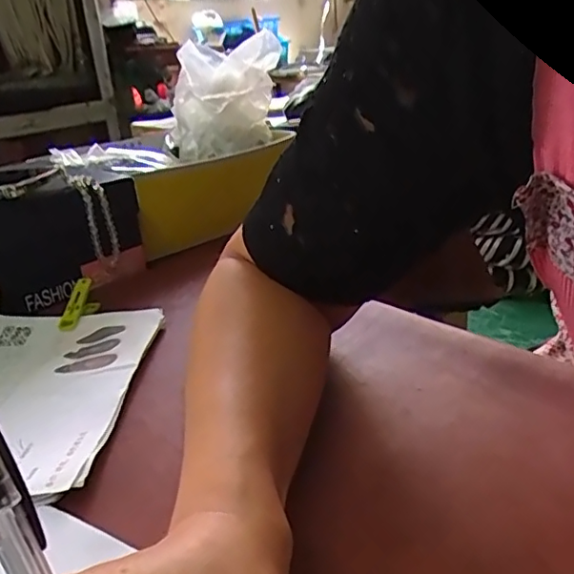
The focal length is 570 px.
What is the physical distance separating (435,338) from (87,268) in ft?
1.134

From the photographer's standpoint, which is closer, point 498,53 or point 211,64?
point 498,53

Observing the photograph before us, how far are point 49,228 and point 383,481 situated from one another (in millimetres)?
376

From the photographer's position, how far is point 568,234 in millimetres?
265

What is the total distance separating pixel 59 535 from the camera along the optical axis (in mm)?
281

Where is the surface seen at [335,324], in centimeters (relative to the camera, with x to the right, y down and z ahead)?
(3.3, 2.6, 39.8)

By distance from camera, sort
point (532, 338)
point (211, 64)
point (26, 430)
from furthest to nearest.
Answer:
1. point (532, 338)
2. point (211, 64)
3. point (26, 430)

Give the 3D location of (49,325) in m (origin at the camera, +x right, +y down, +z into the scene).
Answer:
(-0.202, 0.033, 0.488)

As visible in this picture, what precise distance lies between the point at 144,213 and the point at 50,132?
1.610 m

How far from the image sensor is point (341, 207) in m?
0.316

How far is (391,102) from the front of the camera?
0.270 metres

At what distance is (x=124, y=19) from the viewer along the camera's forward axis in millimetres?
2363

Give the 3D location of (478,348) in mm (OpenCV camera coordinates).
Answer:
(133, 43, 398)

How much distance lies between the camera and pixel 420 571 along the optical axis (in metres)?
0.249

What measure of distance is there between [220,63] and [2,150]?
5.557ft

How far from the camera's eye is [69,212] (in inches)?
20.97

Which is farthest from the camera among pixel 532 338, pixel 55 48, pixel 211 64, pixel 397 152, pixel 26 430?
pixel 55 48

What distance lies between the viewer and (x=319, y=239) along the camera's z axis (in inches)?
12.93

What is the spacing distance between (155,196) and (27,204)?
138 mm

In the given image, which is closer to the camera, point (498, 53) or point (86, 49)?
point (498, 53)

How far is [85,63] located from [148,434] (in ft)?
7.890

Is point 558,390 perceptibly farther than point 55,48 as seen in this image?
No

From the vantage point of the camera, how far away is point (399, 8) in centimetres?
24.6
